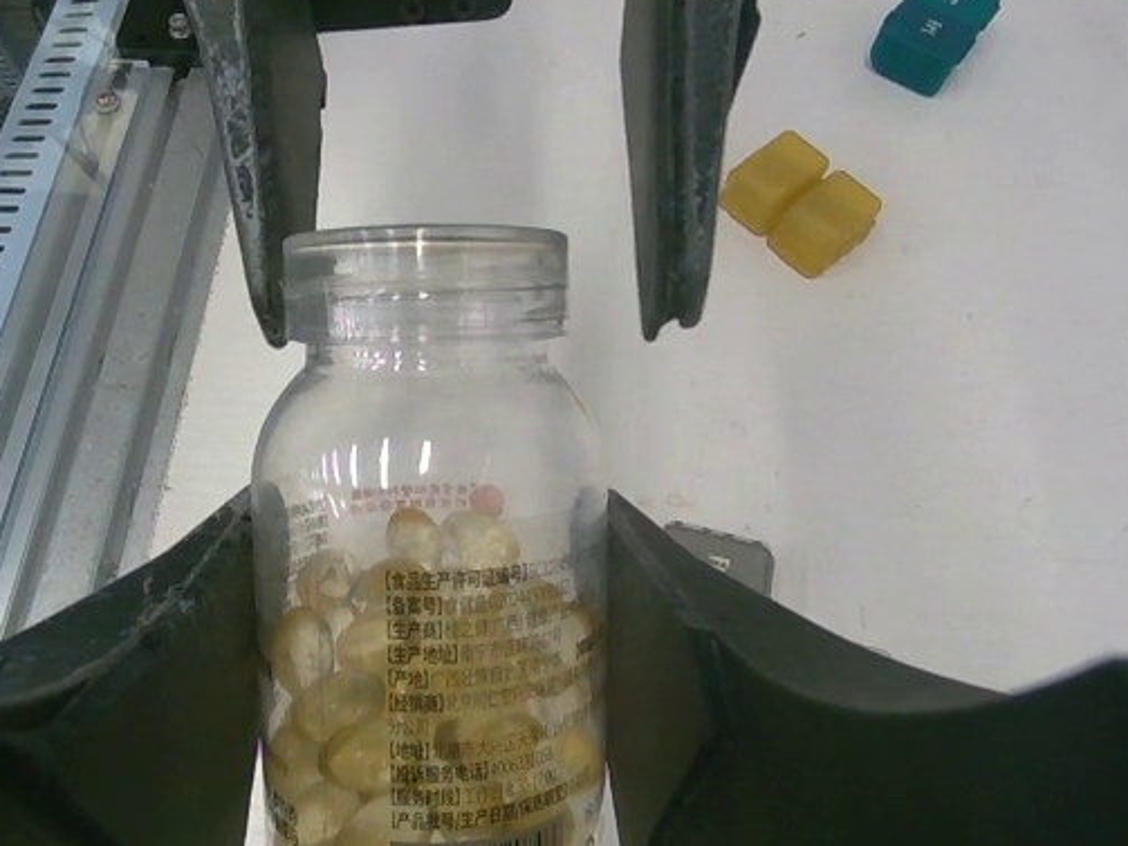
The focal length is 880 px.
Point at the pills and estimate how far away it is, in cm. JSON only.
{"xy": [398, 739], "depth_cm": 10.5}
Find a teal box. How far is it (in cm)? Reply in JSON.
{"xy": [934, 30], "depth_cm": 41.6}
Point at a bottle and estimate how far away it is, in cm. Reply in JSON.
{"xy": [429, 537], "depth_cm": 10.4}
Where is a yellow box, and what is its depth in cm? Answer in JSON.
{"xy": [806, 207], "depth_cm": 37.3}
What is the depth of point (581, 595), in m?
0.115
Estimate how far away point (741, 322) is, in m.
0.372
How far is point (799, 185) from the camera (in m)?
0.374
